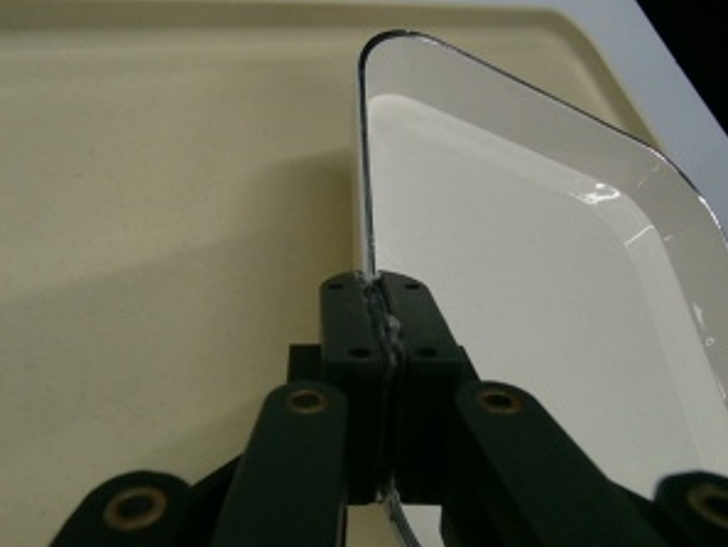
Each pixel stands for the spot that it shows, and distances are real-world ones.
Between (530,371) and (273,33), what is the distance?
0.479ft

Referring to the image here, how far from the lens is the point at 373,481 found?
77 mm

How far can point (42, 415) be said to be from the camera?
0.353 feet

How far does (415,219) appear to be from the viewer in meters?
0.16

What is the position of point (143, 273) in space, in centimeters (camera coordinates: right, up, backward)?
(-5.7, 0.0, -13.2)

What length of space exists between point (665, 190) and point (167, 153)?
17.7 cm

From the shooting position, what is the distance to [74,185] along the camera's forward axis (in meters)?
0.13

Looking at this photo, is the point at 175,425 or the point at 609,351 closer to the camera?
the point at 175,425

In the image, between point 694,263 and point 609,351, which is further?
point 694,263

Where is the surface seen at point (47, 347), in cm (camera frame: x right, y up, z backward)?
(-7.0, -1.6, -11.3)

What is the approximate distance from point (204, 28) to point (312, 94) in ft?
0.14

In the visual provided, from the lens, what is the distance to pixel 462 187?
175mm

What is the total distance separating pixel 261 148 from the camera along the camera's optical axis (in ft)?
0.56

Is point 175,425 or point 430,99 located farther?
point 430,99

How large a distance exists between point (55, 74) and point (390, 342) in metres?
0.12

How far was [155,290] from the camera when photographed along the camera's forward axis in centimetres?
13.3

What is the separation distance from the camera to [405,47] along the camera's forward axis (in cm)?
16.6

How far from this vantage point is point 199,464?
123mm

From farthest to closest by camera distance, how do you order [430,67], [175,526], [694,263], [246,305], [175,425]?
[694,263] > [430,67] > [246,305] > [175,425] > [175,526]

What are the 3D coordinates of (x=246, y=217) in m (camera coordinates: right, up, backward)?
(-0.036, 0.017, -0.158)

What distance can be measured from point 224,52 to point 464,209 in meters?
0.10

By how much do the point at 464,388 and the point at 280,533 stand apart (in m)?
0.03

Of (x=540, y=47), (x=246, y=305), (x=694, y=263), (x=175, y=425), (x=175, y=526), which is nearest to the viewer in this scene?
(x=175, y=526)
